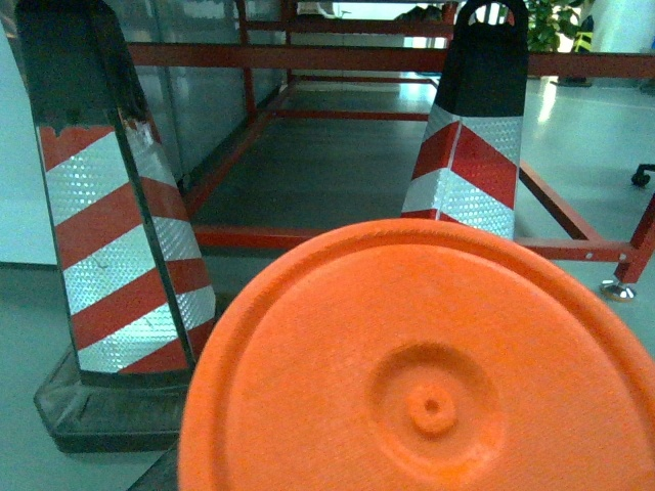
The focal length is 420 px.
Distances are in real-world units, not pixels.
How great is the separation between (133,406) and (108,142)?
0.44 metres

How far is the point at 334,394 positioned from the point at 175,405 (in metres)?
0.72

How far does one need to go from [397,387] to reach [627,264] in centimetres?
122.3

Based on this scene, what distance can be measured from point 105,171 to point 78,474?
1.607 feet

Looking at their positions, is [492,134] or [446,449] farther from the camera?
[492,134]

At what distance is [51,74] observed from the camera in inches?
19.91

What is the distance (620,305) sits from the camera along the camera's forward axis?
1064 mm

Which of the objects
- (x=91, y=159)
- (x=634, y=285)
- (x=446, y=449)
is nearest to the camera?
(x=446, y=449)

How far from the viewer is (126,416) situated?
0.68 meters

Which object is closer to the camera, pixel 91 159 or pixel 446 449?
pixel 446 449

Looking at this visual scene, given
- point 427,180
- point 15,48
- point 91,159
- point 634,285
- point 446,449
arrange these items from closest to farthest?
point 446,449, point 15,48, point 91,159, point 427,180, point 634,285

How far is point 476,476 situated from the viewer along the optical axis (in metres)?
0.07

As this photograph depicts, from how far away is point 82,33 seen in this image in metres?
0.49

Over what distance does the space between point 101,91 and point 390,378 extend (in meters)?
0.59

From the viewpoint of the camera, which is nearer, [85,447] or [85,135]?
[85,135]

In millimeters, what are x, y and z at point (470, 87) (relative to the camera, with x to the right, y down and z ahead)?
(187, -234, 564)

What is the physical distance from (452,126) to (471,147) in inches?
1.62

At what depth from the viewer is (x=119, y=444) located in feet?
2.22

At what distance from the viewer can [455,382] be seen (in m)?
0.07

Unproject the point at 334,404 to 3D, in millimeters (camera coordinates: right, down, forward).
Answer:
(0, 26, 72)

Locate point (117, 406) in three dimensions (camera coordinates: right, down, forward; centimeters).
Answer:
(-36.7, 25.4, 69.6)

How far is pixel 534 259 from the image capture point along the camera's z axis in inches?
3.04

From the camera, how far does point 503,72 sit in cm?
55.8
